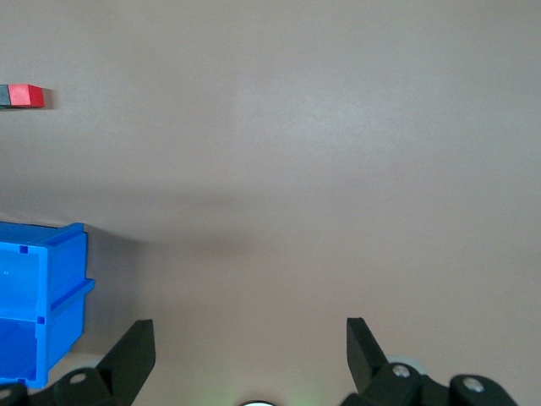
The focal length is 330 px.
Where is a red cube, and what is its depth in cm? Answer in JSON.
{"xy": [25, 95], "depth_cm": 57.3}
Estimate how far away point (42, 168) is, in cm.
63.8
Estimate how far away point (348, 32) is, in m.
0.59
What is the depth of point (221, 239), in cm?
65.8
